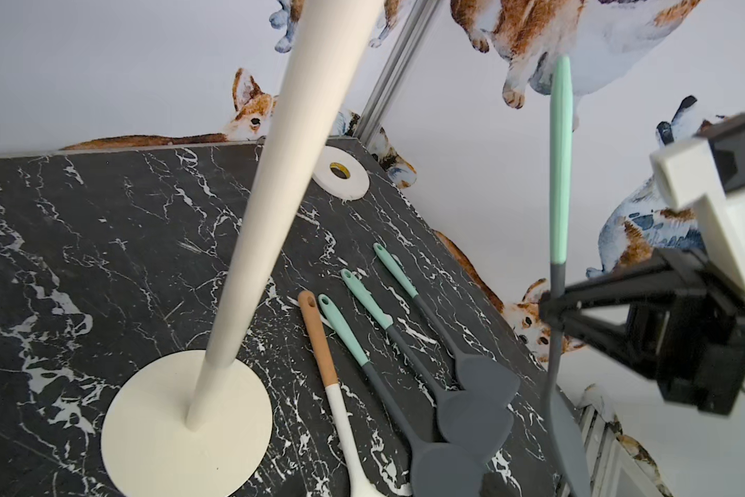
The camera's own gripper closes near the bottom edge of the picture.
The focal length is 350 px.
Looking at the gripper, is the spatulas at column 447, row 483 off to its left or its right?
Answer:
right
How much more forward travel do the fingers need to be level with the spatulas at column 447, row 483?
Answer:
approx. 20.7 centimetres
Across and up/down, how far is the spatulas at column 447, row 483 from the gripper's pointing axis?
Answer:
right 5.9 centimetres, then down 27.8 centimetres
